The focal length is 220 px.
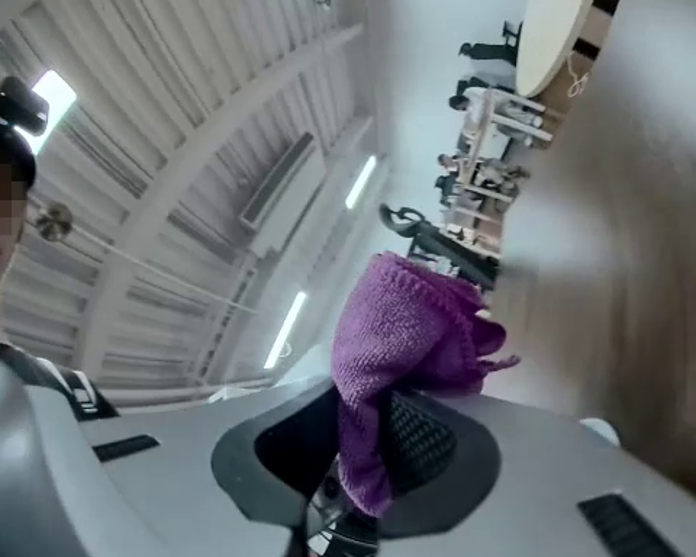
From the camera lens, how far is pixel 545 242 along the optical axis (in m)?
0.31

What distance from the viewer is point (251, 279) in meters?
2.37

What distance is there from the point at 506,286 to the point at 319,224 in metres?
3.70

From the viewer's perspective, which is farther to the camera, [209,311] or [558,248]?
[209,311]

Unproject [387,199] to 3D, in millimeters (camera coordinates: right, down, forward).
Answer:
(846, -1689, 4456)

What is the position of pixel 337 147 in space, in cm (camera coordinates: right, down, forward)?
(-19.6, -214.2, 324.2)

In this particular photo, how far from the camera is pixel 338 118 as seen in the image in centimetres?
309.2

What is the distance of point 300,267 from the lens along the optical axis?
387.2cm

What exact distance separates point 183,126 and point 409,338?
2160 millimetres

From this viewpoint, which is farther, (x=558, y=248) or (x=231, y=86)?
(x=231, y=86)

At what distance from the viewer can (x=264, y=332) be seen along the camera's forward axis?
3476 mm

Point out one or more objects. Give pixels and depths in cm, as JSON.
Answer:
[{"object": "cloth", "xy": [405, 327], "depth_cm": 8.9}]

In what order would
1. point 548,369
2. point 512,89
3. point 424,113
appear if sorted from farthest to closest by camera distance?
point 424,113 → point 512,89 → point 548,369

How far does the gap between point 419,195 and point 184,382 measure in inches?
199.38

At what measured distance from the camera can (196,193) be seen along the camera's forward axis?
1.67 metres

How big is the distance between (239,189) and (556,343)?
100.51 inches

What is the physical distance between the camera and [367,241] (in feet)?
14.16

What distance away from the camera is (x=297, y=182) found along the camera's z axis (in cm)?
242.7
